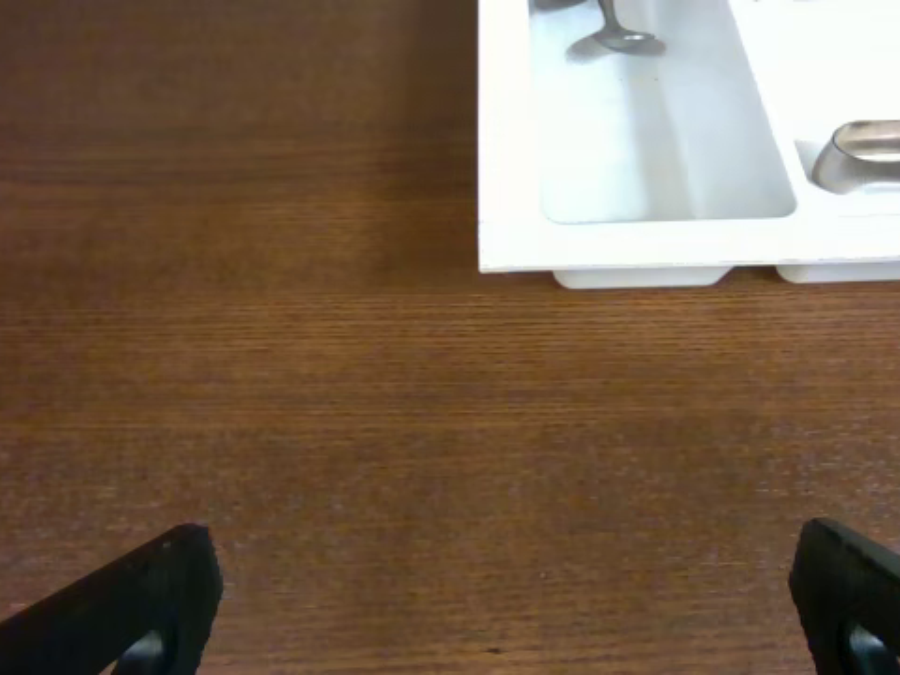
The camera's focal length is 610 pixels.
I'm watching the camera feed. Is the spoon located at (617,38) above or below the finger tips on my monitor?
above

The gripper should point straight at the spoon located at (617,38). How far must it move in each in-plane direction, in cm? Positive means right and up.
[4.9, 7.4]

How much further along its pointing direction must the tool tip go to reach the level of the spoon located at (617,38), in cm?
23.9

